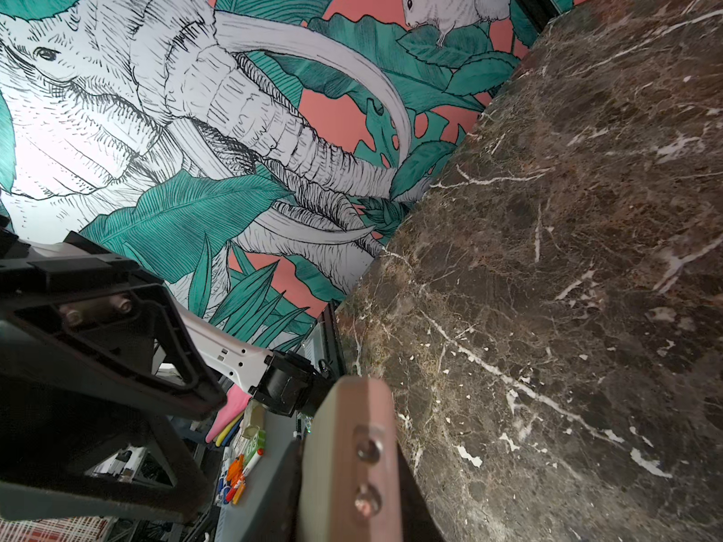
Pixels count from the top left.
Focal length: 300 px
[INFO] the surface at x=134, y=483 depth: 12 cm
[INFO] depth reading for the surface at x=127, y=395: 10 cm
[INFO] the surface at x=597, y=36 or the surface at x=485, y=97 in front: The surface at x=597, y=36
